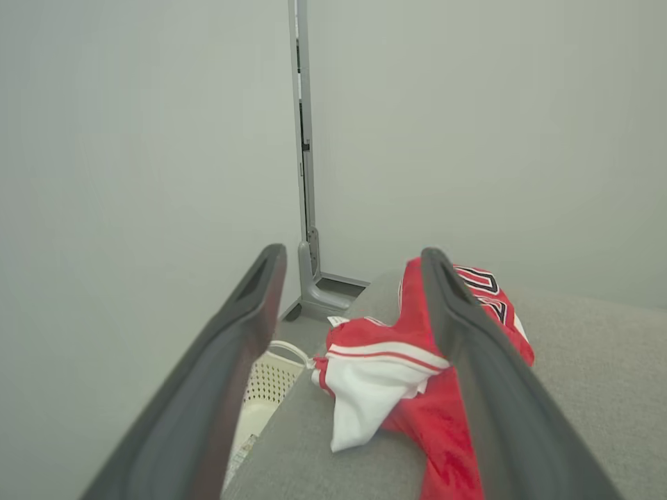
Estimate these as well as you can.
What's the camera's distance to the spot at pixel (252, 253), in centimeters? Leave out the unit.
77.6
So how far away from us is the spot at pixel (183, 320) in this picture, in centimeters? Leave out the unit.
62.8
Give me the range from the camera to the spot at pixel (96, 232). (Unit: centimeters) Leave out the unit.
44.8
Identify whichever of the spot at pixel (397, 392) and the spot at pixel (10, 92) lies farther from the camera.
spot at pixel (10, 92)
